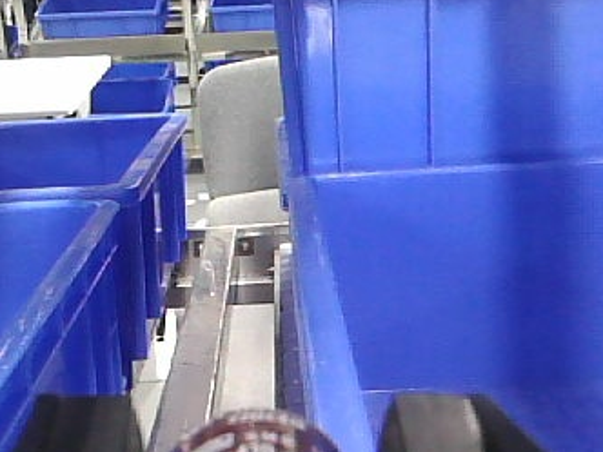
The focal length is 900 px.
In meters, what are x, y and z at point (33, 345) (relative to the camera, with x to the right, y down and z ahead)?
(-0.115, 0.051, 0.379)

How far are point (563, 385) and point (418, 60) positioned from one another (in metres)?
0.249

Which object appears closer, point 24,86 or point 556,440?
point 556,440

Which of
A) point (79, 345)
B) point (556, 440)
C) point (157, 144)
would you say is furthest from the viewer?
point (157, 144)

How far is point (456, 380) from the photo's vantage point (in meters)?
0.641

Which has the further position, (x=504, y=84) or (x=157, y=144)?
(x=157, y=144)

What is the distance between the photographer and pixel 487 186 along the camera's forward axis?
60.8cm

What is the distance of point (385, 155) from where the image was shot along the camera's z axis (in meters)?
0.634

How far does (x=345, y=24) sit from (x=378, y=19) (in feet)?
0.073

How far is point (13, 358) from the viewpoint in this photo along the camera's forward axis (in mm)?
347

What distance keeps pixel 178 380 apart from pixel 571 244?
32.1 centimetres

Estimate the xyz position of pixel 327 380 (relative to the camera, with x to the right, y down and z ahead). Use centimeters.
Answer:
(0.9, 5.1, 29.5)

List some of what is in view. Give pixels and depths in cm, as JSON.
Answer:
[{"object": "tall blue crate", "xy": [514, 46], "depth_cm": 61.5}, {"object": "metal rail", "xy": [224, 311], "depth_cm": 87.3}]

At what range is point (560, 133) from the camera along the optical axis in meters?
0.633

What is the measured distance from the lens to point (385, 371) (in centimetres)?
63.9

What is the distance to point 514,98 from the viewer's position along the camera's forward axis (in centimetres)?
62.5

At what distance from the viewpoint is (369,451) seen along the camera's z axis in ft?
0.972

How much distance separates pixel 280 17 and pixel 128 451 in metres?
0.571
